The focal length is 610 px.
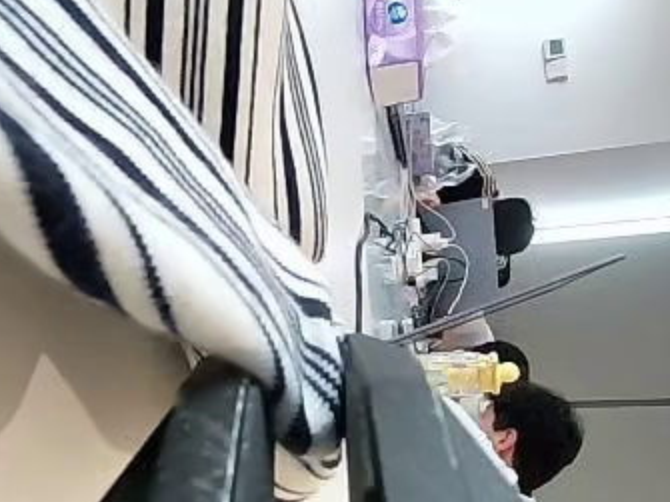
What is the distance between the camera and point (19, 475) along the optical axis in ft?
0.333

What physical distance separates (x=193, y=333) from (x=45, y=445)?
0.175 feet

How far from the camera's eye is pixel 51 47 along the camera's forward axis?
84 mm

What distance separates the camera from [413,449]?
64 mm

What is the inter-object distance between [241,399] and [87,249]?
0.026 metres

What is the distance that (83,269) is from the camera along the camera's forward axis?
7.2 cm

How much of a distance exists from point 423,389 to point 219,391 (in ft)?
0.083

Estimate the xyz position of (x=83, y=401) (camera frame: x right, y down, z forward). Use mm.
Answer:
(-49, 29, 114)

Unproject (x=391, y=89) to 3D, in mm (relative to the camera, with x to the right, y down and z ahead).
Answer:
(78, -225, 884)

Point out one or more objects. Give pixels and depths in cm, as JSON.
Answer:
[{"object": "fabric", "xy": [283, 341], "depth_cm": 8.1}]

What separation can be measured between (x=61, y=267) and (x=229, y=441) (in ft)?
0.096

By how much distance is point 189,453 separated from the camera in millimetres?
63

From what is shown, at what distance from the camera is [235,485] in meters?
0.060

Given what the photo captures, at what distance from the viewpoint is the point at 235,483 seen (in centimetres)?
6.0

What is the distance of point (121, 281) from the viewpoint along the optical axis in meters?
0.072
